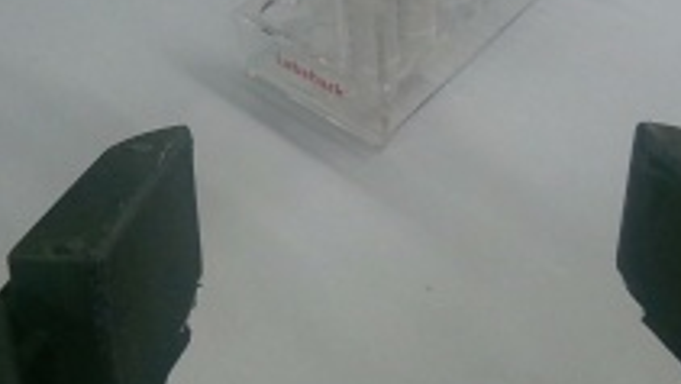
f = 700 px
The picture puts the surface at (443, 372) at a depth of 21.9 cm.
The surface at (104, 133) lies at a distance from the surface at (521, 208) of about 17.2 cm.
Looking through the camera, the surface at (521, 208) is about 25.6 cm away.
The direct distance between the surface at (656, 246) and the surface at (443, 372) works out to 13.7 cm.
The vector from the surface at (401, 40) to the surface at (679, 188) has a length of 18.0 cm.
